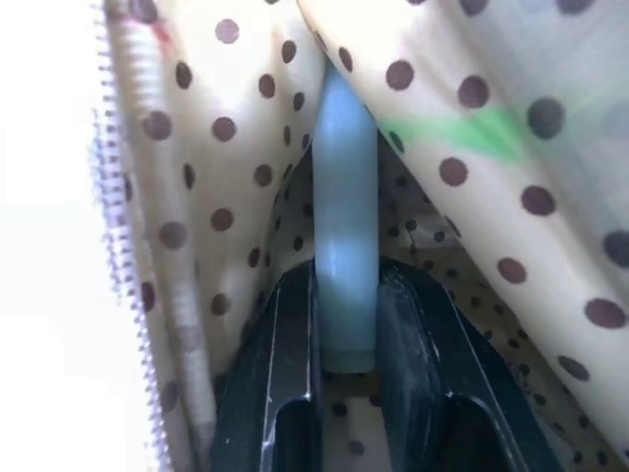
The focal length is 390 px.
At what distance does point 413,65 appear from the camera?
61 mm

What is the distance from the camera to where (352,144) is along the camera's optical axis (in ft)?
0.26

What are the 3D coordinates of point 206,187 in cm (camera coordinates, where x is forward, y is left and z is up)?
(6.4, 1.7, 0.8)

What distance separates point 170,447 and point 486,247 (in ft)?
0.20

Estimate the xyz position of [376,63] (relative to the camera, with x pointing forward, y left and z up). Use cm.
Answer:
(6.2, -1.1, 2.8)

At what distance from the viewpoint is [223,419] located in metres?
0.06

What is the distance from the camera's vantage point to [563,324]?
0.06 meters

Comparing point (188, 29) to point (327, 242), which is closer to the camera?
point (188, 29)

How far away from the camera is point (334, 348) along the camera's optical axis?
0.09 metres

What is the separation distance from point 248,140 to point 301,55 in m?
0.02

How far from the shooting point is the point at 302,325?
0.229 feet

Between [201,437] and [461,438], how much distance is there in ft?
0.14

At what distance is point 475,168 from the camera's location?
61 millimetres

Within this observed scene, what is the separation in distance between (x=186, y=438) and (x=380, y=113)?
2.47 inches

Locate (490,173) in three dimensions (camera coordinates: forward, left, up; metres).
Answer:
(0.060, -0.029, 0.010)

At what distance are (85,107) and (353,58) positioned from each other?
0.04m

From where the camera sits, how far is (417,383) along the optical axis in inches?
2.38

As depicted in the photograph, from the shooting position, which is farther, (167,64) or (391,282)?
(391,282)

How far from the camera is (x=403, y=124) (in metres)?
0.06

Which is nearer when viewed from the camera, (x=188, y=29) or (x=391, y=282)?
(x=188, y=29)

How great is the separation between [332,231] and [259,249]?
17mm
